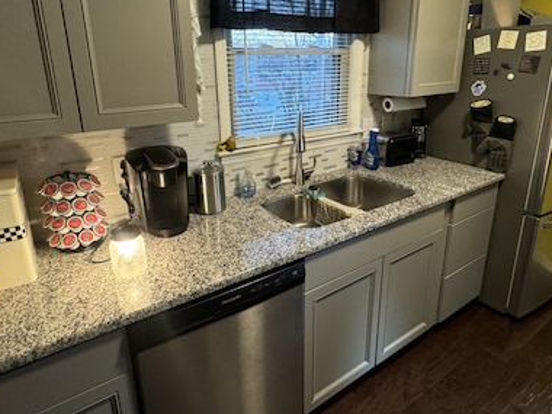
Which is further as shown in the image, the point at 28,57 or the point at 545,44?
the point at 545,44

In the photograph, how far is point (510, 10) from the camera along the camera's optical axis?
6.36ft

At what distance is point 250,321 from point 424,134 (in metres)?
1.83

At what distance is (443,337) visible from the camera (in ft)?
7.12

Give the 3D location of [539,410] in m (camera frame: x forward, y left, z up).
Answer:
(1.74, -1.21, -0.92)

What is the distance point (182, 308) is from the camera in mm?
1111

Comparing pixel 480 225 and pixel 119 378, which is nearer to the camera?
pixel 119 378

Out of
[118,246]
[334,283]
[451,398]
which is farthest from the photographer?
[451,398]

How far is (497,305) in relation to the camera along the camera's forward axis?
2.31 metres

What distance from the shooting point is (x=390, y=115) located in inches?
94.8

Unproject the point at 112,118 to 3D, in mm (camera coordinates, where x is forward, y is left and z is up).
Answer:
(1126, 516, 286)

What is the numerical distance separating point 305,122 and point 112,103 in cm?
119

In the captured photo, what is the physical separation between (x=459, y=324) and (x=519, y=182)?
92cm

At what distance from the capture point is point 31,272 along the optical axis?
1.14 metres

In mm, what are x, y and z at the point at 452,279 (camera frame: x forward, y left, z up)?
(2096, -1005, -398)

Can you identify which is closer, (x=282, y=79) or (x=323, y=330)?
(x=323, y=330)

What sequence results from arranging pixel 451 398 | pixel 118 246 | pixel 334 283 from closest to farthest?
pixel 118 246, pixel 334 283, pixel 451 398

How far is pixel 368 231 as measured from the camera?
150cm

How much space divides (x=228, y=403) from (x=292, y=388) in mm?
302

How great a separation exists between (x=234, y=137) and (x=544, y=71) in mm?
1605

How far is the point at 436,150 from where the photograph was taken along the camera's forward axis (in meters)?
2.41

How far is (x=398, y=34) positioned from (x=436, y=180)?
846 mm

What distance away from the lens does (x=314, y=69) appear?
79.1 inches
